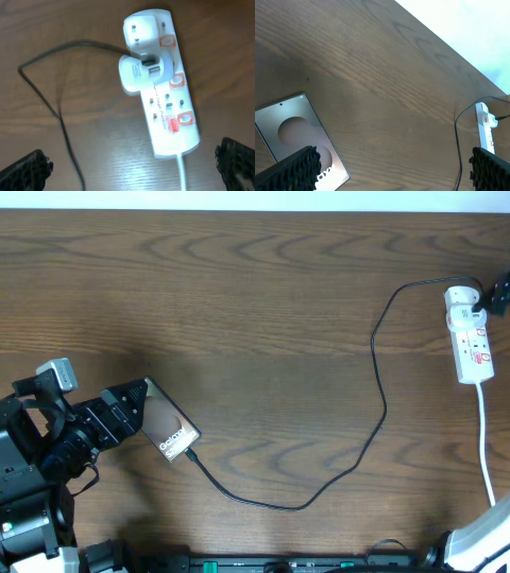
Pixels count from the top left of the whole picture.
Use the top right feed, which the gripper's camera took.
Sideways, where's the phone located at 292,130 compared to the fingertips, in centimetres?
16.0 to the left

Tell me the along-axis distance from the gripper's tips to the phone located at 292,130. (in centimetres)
13.7

